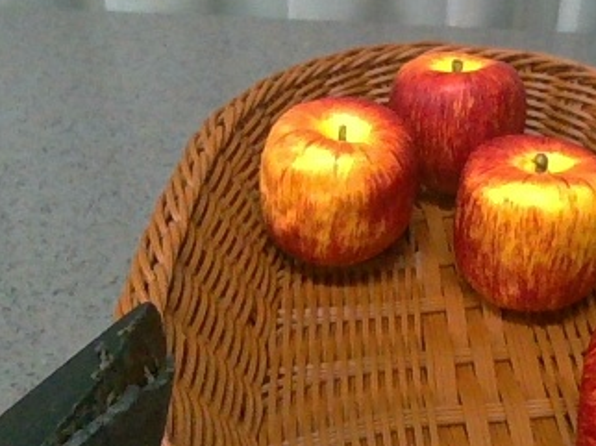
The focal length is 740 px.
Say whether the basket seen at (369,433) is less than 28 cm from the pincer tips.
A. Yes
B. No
A
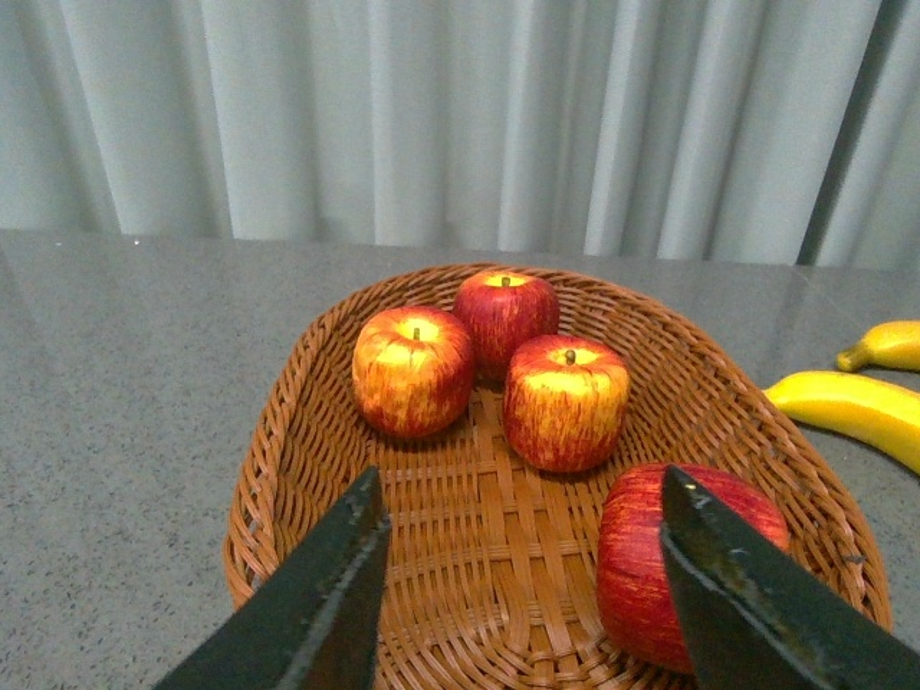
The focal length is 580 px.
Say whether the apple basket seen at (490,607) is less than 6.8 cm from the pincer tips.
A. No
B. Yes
A
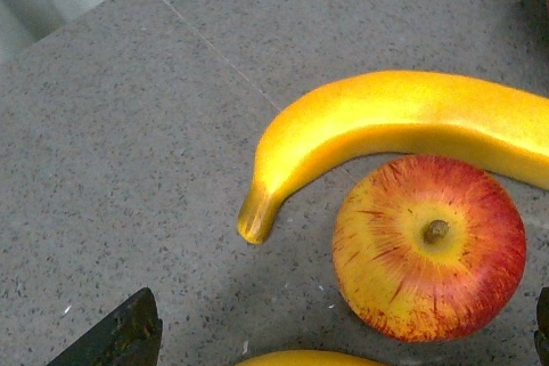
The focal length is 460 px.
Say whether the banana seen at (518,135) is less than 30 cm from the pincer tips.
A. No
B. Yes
B
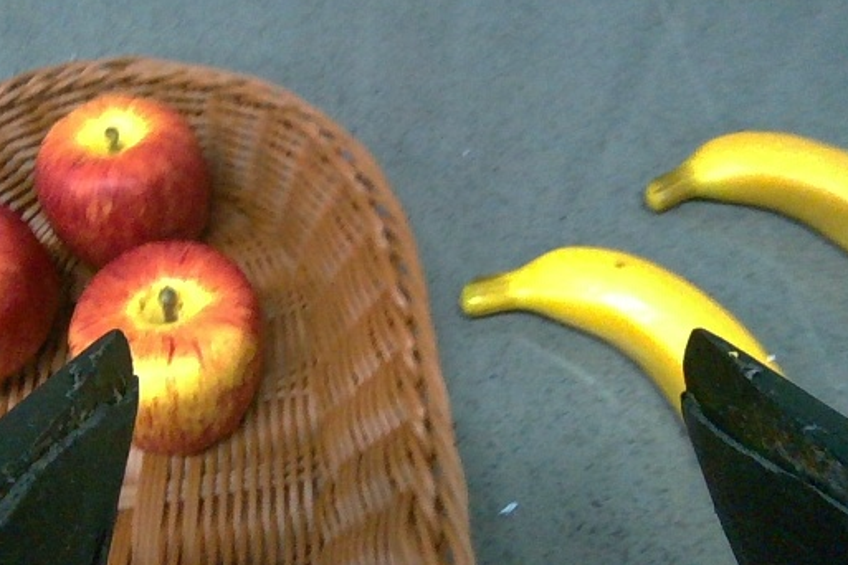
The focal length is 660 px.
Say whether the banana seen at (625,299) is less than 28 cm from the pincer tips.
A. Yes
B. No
A
